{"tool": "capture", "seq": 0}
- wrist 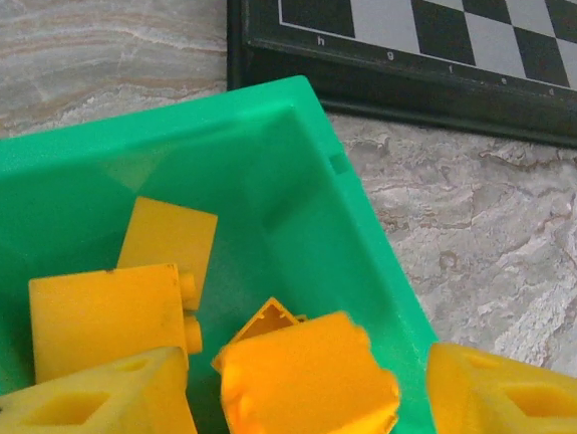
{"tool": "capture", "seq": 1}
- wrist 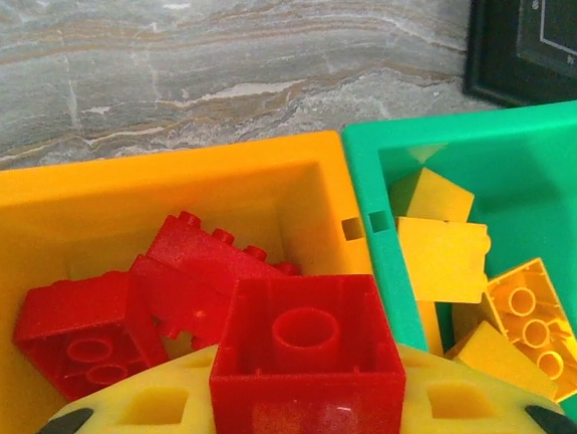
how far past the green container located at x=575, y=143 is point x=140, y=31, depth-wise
3.9 cm

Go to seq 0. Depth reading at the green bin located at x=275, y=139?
14.5 cm

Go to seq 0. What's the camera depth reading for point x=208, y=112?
12.3 cm

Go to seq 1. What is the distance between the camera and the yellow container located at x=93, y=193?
11.5 cm

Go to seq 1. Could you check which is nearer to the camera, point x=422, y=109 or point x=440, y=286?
point x=440, y=286

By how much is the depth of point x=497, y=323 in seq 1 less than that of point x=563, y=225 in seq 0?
9.7 cm

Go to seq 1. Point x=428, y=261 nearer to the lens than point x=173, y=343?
yes

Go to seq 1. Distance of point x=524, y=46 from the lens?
20.6 cm

